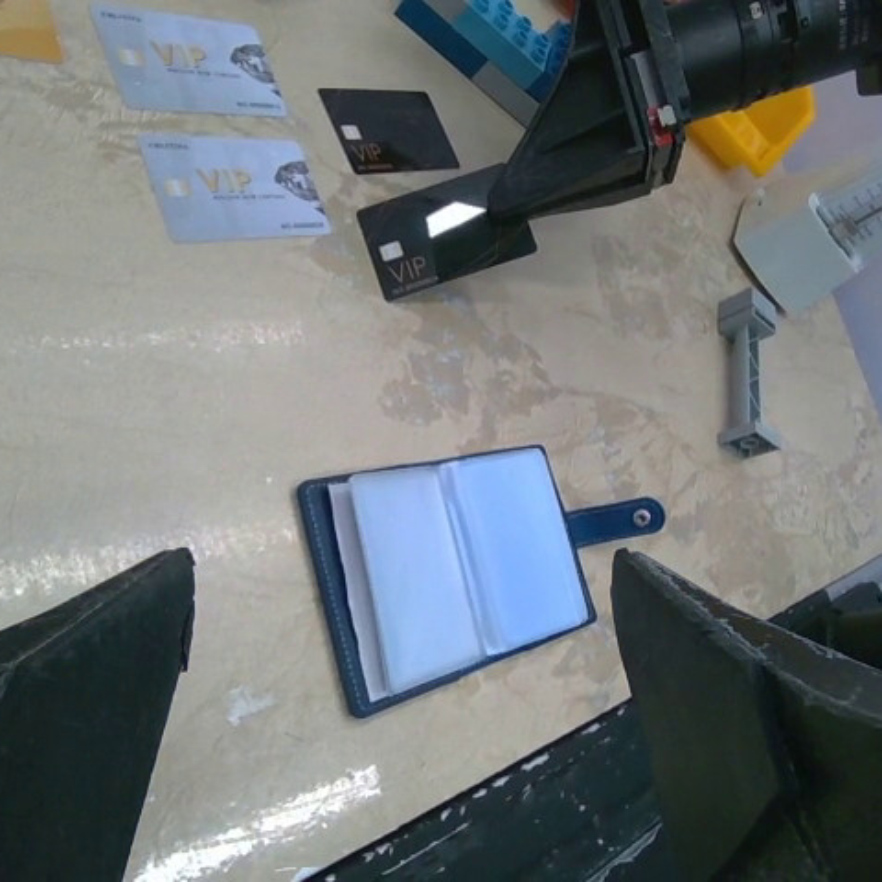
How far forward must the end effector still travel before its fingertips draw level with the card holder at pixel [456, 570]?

approx. 103 mm

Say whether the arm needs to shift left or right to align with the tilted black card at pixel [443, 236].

right

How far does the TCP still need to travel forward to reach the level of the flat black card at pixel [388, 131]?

approx. 332 mm

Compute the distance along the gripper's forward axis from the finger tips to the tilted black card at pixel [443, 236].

approx. 255 mm

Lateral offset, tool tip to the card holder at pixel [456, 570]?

right: 17 mm

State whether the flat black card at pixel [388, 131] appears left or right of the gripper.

left

